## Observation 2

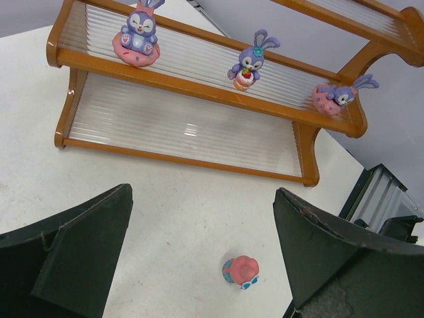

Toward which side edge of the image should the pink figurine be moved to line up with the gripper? left
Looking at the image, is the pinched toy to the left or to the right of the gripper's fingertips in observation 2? right
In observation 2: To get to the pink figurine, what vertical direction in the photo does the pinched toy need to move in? down
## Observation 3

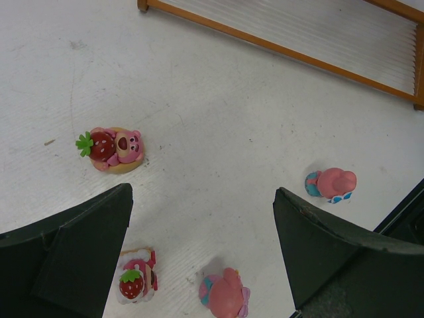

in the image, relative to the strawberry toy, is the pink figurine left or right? right
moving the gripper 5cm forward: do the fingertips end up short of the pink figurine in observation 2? no
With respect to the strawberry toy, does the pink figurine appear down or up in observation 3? down
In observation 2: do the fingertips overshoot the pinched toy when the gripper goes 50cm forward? yes
